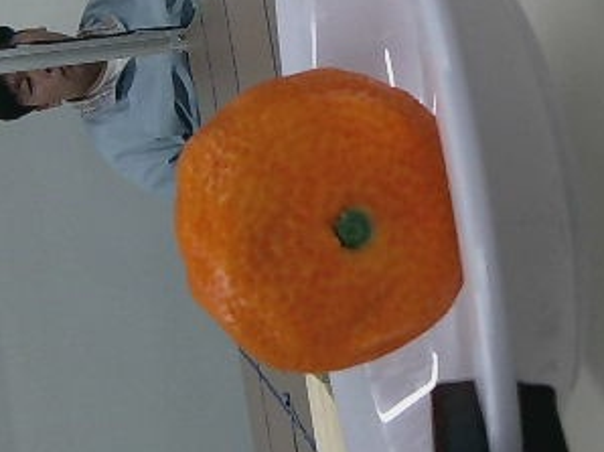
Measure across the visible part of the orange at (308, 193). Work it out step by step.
Physical size ≈ 5.7 cm
Opposite edges: (287, 78), (341, 367)
Apparent size = √((341 − 287)² + (367 − 78)²) = 294 px
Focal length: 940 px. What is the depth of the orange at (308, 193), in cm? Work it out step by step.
Distance = focal length × physical size ÷ apparent size = 940 × 5.7 ÷ 294 = 18.2 cm
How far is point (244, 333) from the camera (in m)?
0.174
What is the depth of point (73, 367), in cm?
224.1
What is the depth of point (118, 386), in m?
2.268
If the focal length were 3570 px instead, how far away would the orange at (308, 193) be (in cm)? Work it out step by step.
Distance = focal length × physical size ÷ apparent size = 3570 × 5.7 ÷ 294 = 69.2 cm
